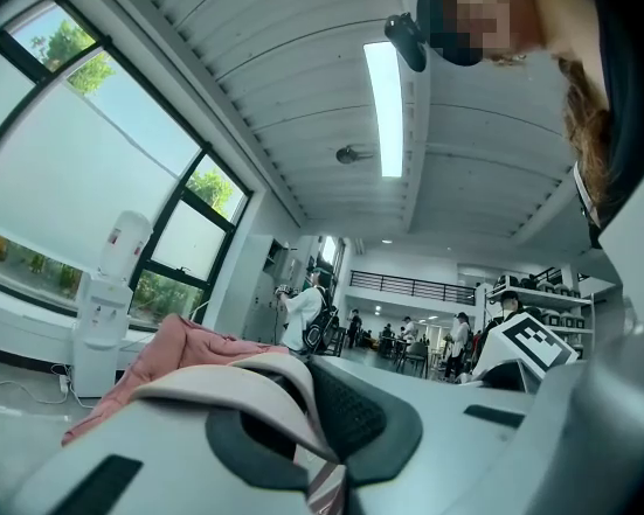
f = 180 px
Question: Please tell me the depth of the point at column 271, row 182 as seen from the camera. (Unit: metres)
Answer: 2.528 m

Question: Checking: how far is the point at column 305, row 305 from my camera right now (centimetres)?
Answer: 155.6 cm

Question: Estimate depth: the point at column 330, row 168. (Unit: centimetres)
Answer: 235.0 cm

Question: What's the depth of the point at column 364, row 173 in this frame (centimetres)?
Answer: 228.5 cm

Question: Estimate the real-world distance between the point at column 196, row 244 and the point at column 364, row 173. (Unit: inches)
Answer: 92.0 in

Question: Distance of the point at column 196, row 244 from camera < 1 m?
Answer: no

